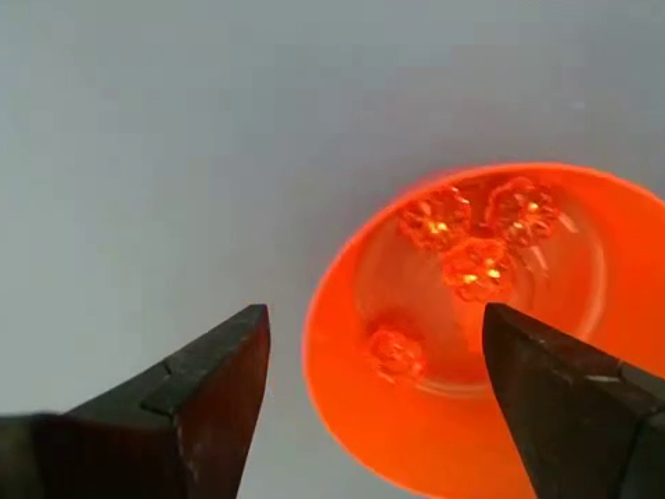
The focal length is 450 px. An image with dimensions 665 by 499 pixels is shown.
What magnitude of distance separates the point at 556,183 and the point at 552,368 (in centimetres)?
8.1

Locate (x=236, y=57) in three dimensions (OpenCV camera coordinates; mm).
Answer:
(-32, -64, 149)

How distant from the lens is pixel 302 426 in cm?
21.0

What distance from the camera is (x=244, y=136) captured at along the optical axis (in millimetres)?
159

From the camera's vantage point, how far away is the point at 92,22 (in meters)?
0.15

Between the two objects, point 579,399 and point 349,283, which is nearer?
point 579,399

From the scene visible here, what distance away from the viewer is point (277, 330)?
0.19 meters

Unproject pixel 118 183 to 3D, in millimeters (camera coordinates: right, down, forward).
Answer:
(-81, -25, 172)

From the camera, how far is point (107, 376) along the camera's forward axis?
0.692 feet

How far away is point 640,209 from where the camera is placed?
0.12m

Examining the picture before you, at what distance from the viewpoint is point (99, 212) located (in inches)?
6.99

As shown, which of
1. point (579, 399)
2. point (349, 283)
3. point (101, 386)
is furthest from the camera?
point (101, 386)

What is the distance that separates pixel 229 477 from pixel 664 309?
13.4 centimetres

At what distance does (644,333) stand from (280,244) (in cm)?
12.8

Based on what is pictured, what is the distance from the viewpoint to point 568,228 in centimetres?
15.6

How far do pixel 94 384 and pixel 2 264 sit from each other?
68 millimetres

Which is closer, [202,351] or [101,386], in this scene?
[202,351]

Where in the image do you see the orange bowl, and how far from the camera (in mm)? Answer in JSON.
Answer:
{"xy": [653, 298], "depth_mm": 138}
